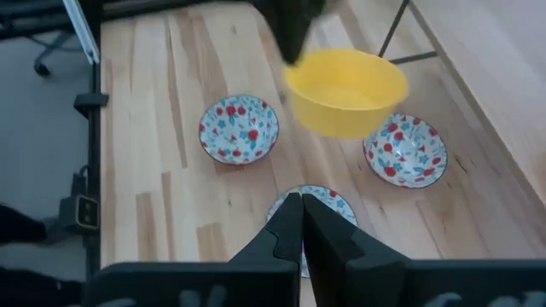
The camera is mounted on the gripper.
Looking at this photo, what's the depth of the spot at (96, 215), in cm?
The spot at (96, 215) sits about 41.1 cm away.

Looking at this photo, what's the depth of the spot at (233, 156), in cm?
The spot at (233, 156) sits about 44.3 cm away.

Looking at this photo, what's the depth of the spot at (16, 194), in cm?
The spot at (16, 194) sits about 125.0 cm away.

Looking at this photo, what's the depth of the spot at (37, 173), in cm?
The spot at (37, 173) sits about 128.7 cm away.

